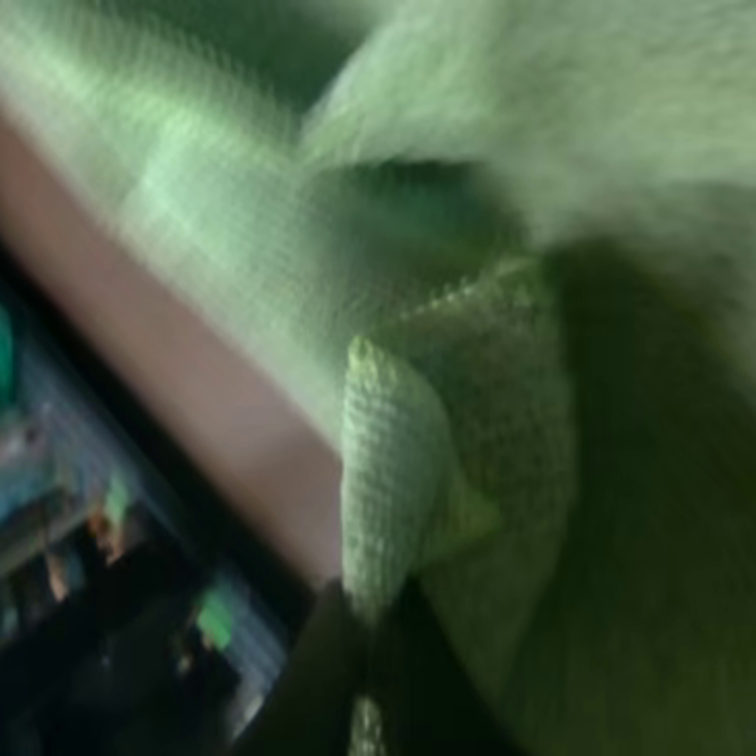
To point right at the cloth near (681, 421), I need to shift 0.055 m to the right and 0.016 m up.
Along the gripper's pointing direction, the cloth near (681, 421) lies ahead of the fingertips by 0.031 m.
